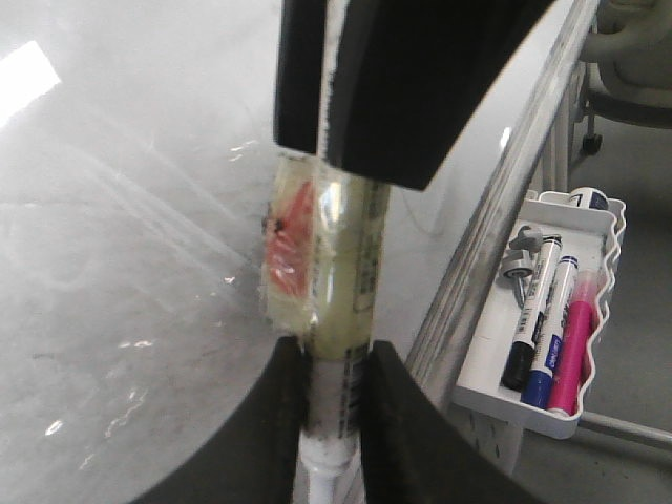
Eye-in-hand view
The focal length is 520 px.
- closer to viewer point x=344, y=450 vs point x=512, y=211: point x=344, y=450
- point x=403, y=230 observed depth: 22.4 centimeters
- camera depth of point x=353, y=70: 7.4 centimeters
